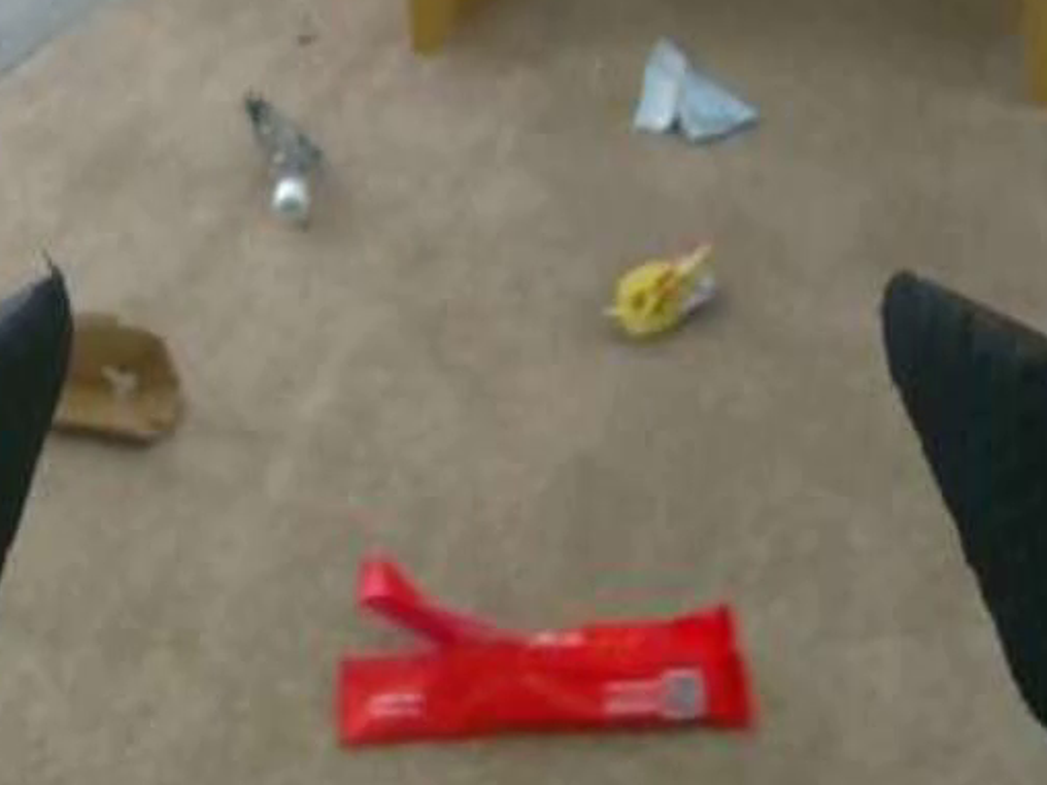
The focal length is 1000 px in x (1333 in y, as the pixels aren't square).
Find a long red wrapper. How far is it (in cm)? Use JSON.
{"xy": [545, 676], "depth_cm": 56.6}
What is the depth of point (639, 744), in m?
0.56
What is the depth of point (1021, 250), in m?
0.83
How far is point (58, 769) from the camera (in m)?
0.59
